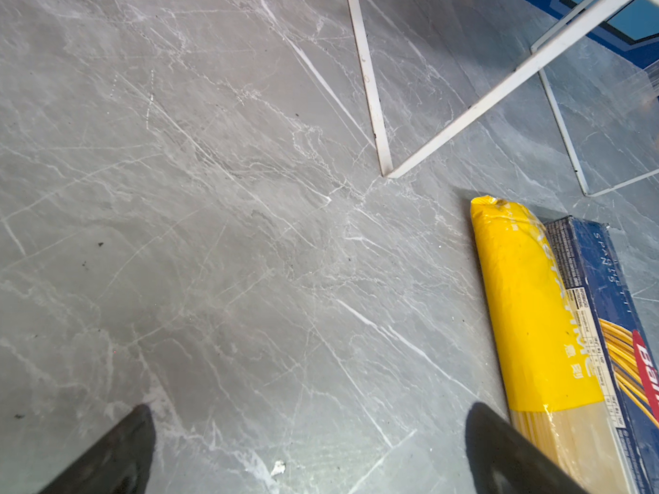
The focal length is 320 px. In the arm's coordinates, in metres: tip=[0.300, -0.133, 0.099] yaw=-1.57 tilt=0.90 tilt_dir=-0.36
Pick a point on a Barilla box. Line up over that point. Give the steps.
Barilla box: pixel (655, 463)
Where the gripper would land: (241, 401)
Gap right in the picture ≈ 0.285 m
Gap up in the picture ≈ -0.045 m
Picture right, in the arm's axes = (cos(yaw), sin(yaw)) = (cos(-1.57), sin(-1.57)) = (0.001, -1.000)
Picture up, in the arm's axes = (-sin(yaw), cos(yaw)) = (1.000, 0.001)
Move = gap right · picture right + gap up · picture up = 0.285 · (0.001, -1.000) + (-0.045) · (1.000, 0.001) = (-0.045, -0.285) m
Goal = tip + move = (0.300, -0.133) + (-0.045, -0.285) = (0.255, -0.418) m
Length of the move = √((-0.045)² + (-0.285)²) = 0.289 m
Lined up already (within 0.02 m)? 0.289 ≥ 0.02, so no
